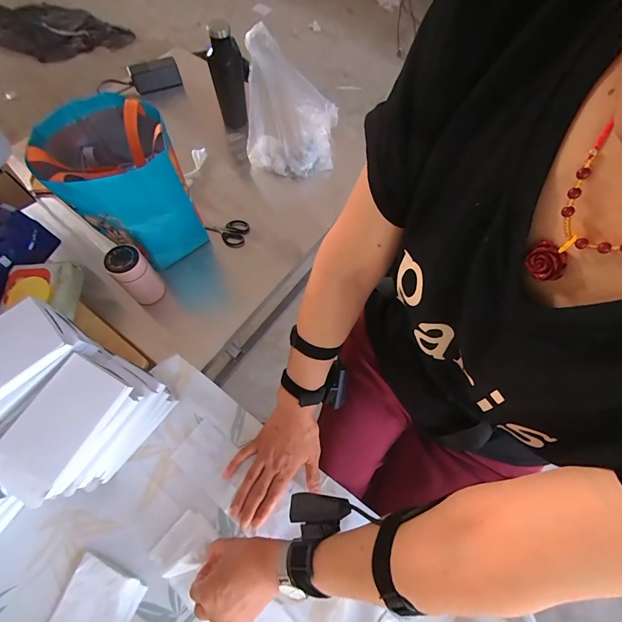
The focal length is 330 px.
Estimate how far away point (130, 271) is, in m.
0.594
